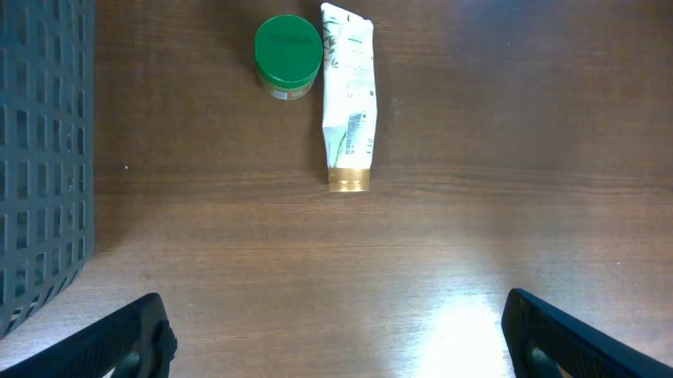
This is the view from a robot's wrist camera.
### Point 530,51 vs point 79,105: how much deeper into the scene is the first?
I'd say 12 cm.

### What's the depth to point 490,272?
Depth: 46 cm.

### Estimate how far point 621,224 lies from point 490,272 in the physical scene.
Just about 22 cm.

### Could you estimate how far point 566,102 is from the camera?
Looks like 47 cm.

